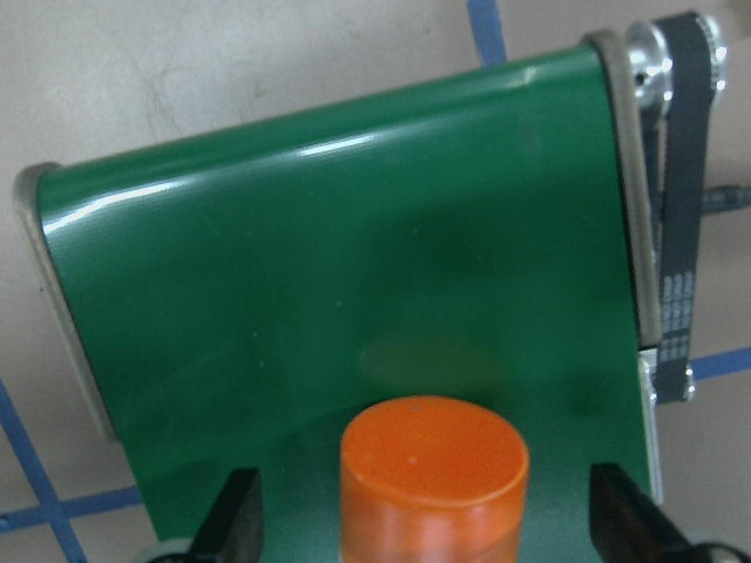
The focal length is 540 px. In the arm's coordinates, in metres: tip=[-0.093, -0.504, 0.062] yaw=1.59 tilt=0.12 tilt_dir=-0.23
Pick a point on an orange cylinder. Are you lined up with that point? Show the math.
Orange cylinder: pixel (434, 481)
Spot straight below the gripper: (421, 478)
Offset right in the image ~ 0.002 m
Offset up in the image ~ 0.018 m
Image right, in the arm's axes = (cos(yaw), sin(yaw)) = (cos(1.59), sin(1.59)) = (-0.019, 1.000)
Image up, in the arm's axes = (-sin(yaw), cos(yaw)) = (-1.000, -0.019)
Move = offset right * image right + offset up * image up = 0.002 * (-0.019, 1.000) + 0.018 * (-1.000, -0.019) = (-0.018, 0.002) m
Goal = tip + move = (-0.093, -0.504) + (-0.018, 0.002) = (-0.111, -0.502) m
Length of the move = sqrt((-0.018)**2 + 0.002**2) = 0.018 m
Lined up (within 0.02 m)? 0.018 < 0.02, so yes
